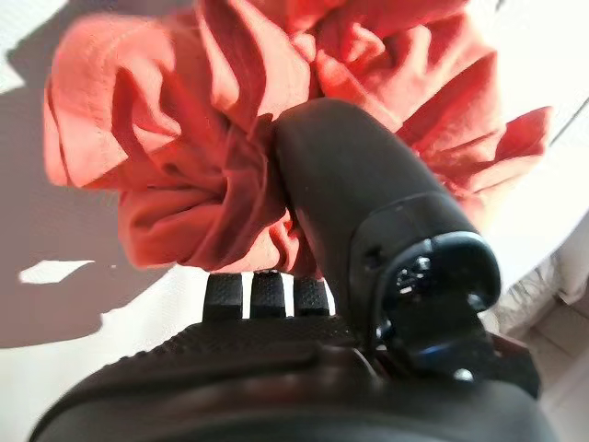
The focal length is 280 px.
Give an estimate of the distance between pixel (108, 208) and pixel (109, 215). Measure in cm. Reply in plain English.

A straight line from pixel (108, 208) to pixel (109, 215) would be 0.8 cm long.

Is distance camera to pixel (38, 98) smaller than 31 cm?

yes

Please tell me the depth of pixel (108, 208) as seen from the camera. Measure in cm. Reply in plain English.

The estimated depth of pixel (108, 208) from the camera is 24.3 cm.

How far from the camera would you say pixel (109, 215) is? Measure in cm. Reply in plain English.

Pixel (109, 215) lies at roughly 24.7 cm from the camera.

